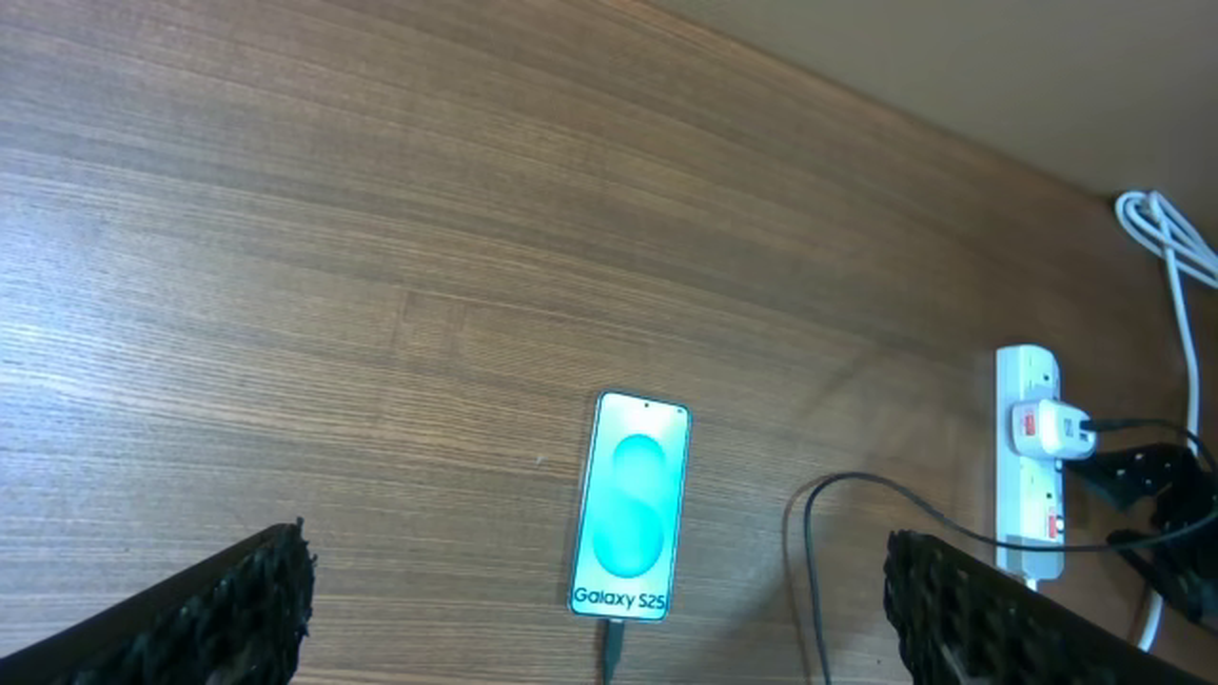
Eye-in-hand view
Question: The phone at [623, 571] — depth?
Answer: Its depth is about 40.6 centimeters.

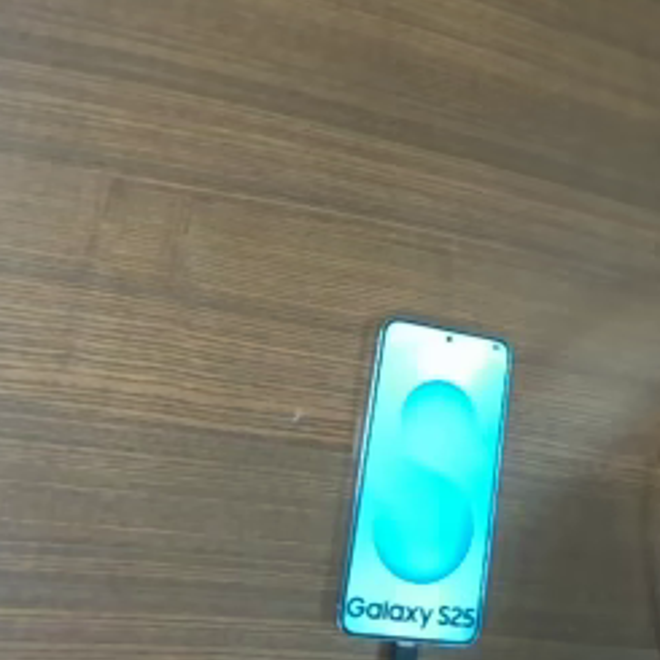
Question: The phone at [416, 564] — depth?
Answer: Its depth is about 40.7 centimeters.

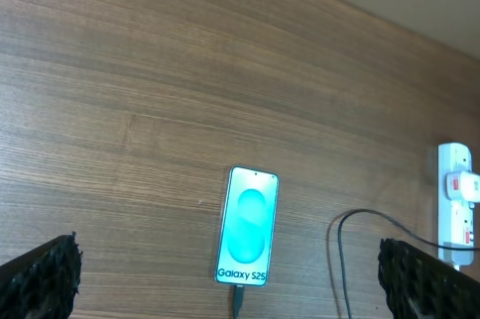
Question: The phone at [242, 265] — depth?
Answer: Its depth is about 40.4 centimeters.

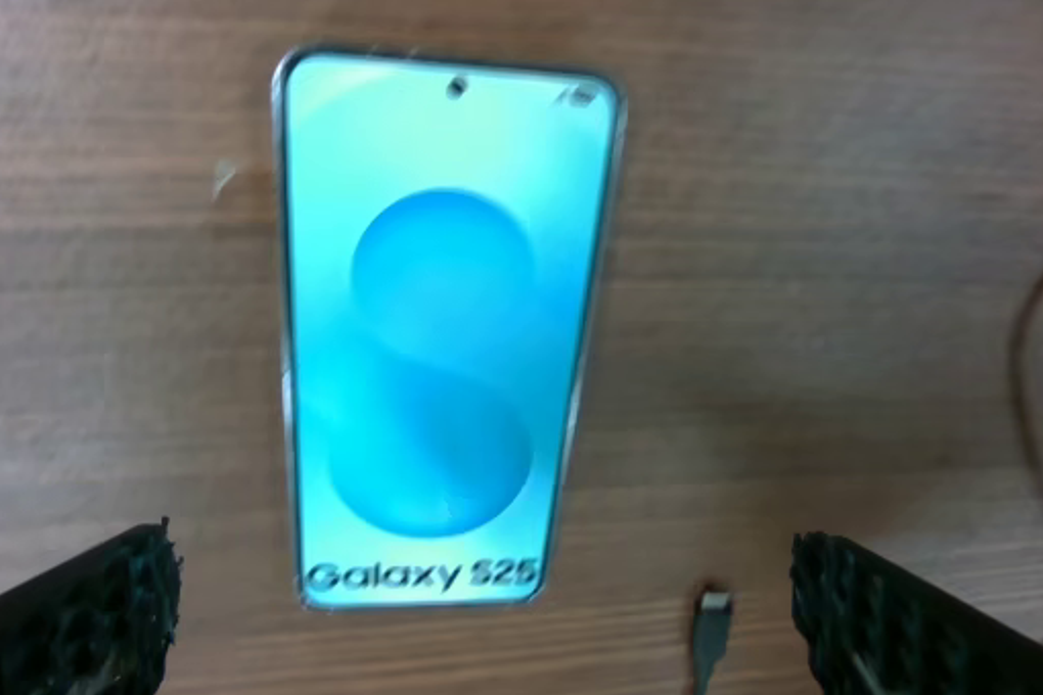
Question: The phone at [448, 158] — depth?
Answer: Its depth is about 14.2 centimeters.

